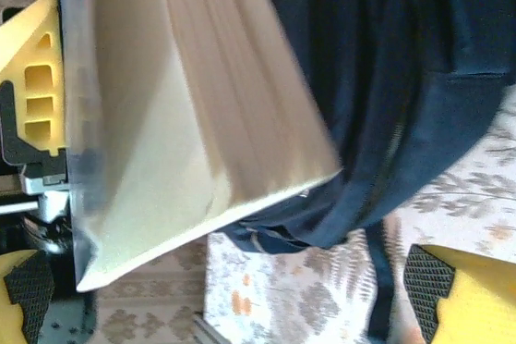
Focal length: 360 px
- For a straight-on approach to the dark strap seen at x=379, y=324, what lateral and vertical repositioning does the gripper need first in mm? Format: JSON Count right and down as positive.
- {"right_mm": 139, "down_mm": 221}
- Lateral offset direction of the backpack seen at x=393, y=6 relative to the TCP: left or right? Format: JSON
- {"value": "right"}
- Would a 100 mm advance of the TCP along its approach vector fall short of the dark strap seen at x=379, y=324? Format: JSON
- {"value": true}
